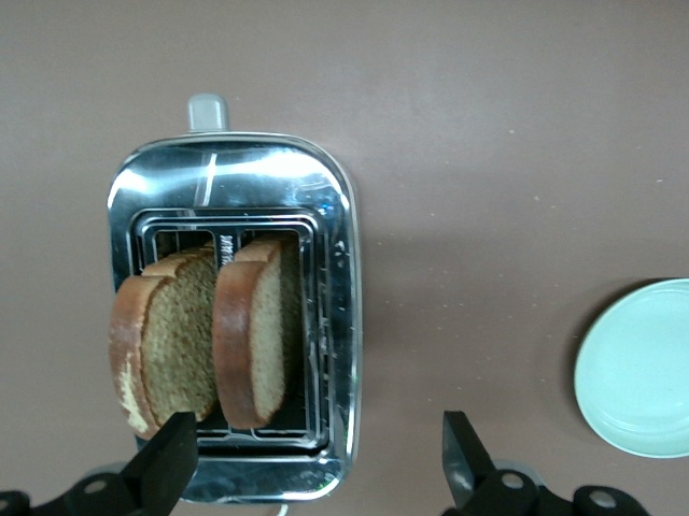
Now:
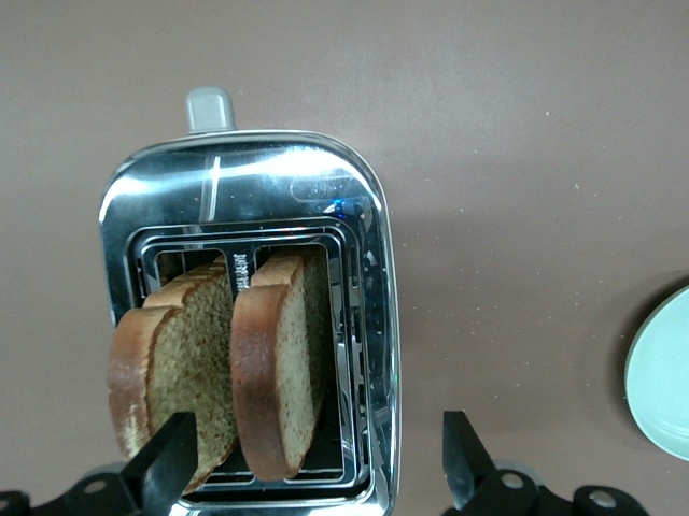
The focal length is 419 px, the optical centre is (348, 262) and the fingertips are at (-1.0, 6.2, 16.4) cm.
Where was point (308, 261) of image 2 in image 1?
[286, 247]
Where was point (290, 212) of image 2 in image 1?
[270, 202]
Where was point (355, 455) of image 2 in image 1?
[318, 418]
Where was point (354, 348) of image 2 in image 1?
[321, 323]
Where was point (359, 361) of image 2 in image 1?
[324, 334]
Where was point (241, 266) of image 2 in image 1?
[227, 246]
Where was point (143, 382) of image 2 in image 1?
[139, 334]
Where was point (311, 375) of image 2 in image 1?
[284, 347]
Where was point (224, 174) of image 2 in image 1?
[217, 167]
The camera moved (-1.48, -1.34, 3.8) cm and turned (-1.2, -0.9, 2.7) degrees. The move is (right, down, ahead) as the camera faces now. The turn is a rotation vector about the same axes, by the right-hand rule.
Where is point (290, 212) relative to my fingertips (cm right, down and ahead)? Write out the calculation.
In image 1: (270, 202)
Lens distortion: small
Without the rotation = (270, 202) rotated by (1.2, 0.9, -2.7) degrees = (274, 197)
Parallax in x = 274 - 290 = -16 px
Pixels from centre = 274 - 348 = -74 px
Depth = (focal length × move right - pixels from centre × move ahead) / parallax = (419 × (-1.48) - (-74) × 3.8) / (-16) = (-620.12 - (-281.2)) / (-16) = -338.92 / (-16) = 21.2 cm
Right of the camera = (x - centre x) × depth / focal length = (290 - 348) × 21.2 / 419 = -2.9 cm
Down from the camera = (y - centre y) × depth / focal length = (212 - 262) × 21.2 / 419 = -2.5 cm
Offset = (right, down, depth) - fingertips = (-2.9, -2.5, 21.2) - (-1.0, 6.2, 16.4) = (-1.9, -8.7, 4.8) cm
Between the fingers? no
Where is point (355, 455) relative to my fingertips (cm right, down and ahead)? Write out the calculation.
In image 1: (318, 418)
Lens distortion: small
Without the rotation = (318, 418) rotated by (1.2, 0.9, -2.7) degrees = (332, 409)
Parallax in y = 409 - 455 = -46 px
Pixels from centre = 409 - 262 = 147 px
Depth = (focal length × move down - pixels from centre × move ahead) / parallax = (419 × (-1.34) - 147 × 3.8) / (-46) = (-561.46 - 558.6) / (-46) = -1120.06 / (-46) = 24.3 cm
Right of the camera = (x - centre x) × depth / focal length = (355 - 348) × 24.3 / 419 = 0.4 cm
Down from the camera = (y - centre y) × depth / focal length = (455 - 262) × 24.3 / 419 = 11.2 cm
Offset = (right, down, depth) - fingertips = (0.4, 11.2, 24.3) - (-1.0, 6.2, 16.4) = (1.4, 5.0, 7.9) cm
Between the fingers? no
